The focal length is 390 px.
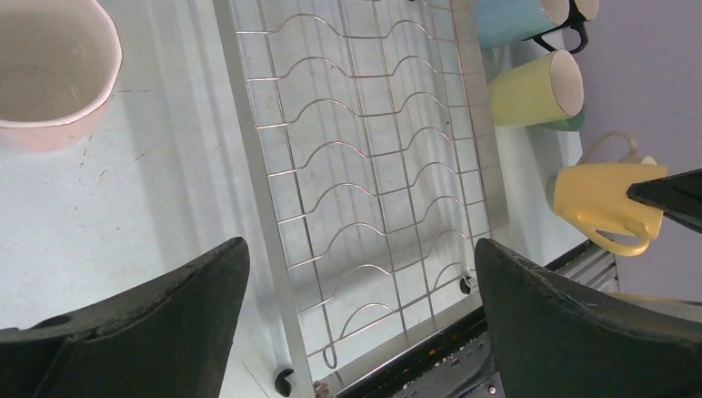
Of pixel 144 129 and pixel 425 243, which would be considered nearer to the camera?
pixel 144 129

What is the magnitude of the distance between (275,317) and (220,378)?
0.24m

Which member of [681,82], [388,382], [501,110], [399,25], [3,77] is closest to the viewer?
[3,77]

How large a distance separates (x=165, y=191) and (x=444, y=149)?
0.33 m

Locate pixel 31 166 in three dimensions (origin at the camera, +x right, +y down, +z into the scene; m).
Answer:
(-0.214, -0.022, 0.268)

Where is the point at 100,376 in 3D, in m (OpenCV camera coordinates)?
(-0.043, 0.030, 0.068)

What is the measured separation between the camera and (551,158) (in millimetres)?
651

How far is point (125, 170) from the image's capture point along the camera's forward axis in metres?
0.30

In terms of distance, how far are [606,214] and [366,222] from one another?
26.4 centimetres

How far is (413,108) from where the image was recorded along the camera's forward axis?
1.552 ft

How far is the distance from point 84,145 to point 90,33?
101mm

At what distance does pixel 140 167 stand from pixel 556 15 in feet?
1.61

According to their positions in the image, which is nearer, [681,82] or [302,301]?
[302,301]

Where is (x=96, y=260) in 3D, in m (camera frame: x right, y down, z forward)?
(-0.183, 0.044, 0.285)

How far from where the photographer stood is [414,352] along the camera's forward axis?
456mm

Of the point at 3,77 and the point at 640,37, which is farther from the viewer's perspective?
the point at 640,37

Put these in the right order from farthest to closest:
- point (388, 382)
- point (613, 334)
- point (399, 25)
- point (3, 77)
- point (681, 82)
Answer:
point (681, 82)
point (399, 25)
point (388, 382)
point (3, 77)
point (613, 334)

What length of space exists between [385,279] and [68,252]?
28.8 centimetres

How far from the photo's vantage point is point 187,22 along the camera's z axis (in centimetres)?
33.1

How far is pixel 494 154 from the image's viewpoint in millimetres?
455

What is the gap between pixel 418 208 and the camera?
0.47 meters

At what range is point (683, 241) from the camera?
671 mm

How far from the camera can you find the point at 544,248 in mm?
624
